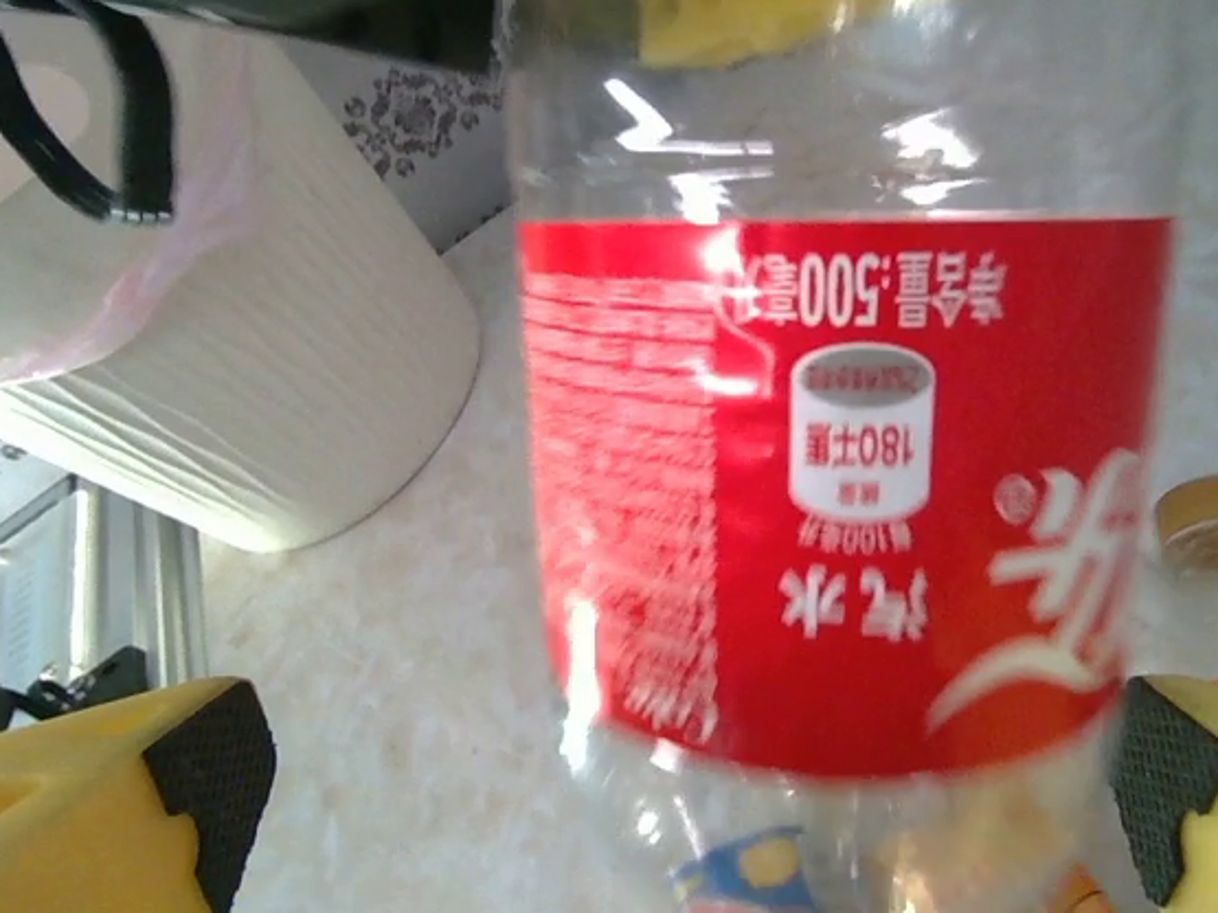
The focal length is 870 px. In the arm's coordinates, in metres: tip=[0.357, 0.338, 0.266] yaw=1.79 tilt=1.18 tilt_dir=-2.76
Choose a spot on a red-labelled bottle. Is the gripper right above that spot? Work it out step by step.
Red-labelled bottle: at (841, 497)
Going straight down, the gripper lands at: (693, 721)
Offset right in the picture ≈ 0.026 m
Offset up in the picture ≈ 0.001 m
Picture right, in the arm's axes = (cos(yaw), sin(yaw)) = (cos(1.79), sin(1.79)) = (-0.217, 0.976)
Picture up, in the arm's axes = (-sin(yaw), cos(yaw)) = (-0.976, -0.217)
Move = offset right × picture right + offset up × picture up = 0.026 × (-0.217, 0.976) + 0.001 × (-0.976, -0.217) = (-0.007, 0.025) m
Target = tip + move = (0.357, 0.338) + (-0.007, 0.025) = (0.350, 0.363) m
Distance to move = √((-0.007)² + 0.025²) = 0.026 m
Lined up (within 0.02 m)? 0.026 ≥ 0.02, so no
